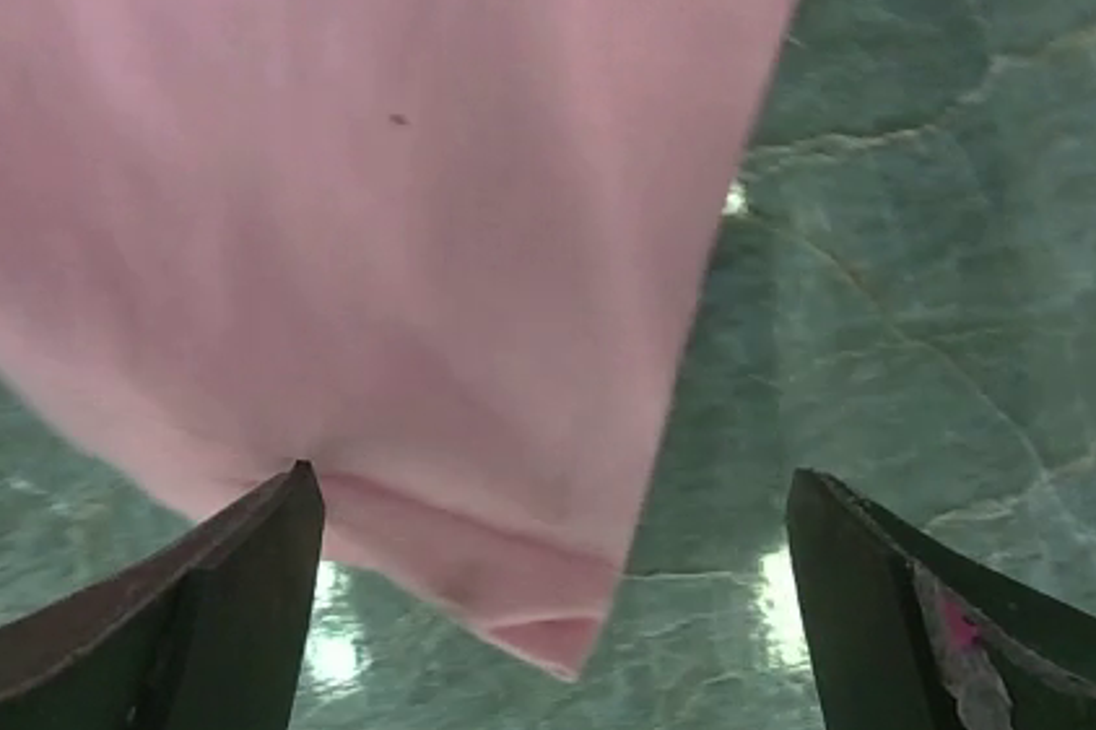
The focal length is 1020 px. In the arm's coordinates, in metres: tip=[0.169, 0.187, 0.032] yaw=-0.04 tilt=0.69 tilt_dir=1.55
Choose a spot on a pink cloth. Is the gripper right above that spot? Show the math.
Pink cloth: pixel (286, 81)
Where the gripper would land: (557, 454)
Offset right in the image ≈ -0.041 m
Offset up in the image ≈ 0.061 m
Image right, in the arm's axes = (cos(yaw), sin(yaw)) = (cos(-0.04), sin(-0.04)) = (0.999, -0.040)
Image up, in the arm's axes = (-sin(yaw), cos(yaw)) = (0.040, 0.999)
Move = offset right × image right + offset up × image up = -0.041 × (0.999, -0.040) + 0.061 × (0.040, 0.999) = (-0.039, 0.063) m
Goal = tip + move = (0.169, 0.187) + (-0.039, 0.063) = (0.130, 0.250) m
Length of the move = √((-0.039)² + 0.063²) = 0.074 m
Lined up (within 0.02 m)? 0.074 ≥ 0.02, so no
